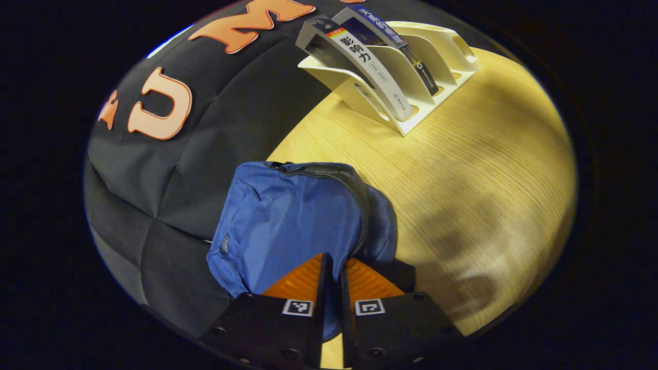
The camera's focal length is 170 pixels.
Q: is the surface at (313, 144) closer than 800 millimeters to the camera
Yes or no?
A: yes
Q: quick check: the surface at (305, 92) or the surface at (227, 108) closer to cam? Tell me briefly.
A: the surface at (227, 108)
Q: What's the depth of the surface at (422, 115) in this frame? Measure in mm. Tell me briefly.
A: About 206 millimeters from the camera.
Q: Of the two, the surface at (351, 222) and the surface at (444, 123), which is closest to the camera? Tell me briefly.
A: The surface at (351, 222), I think.
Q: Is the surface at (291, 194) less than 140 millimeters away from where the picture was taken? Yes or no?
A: no
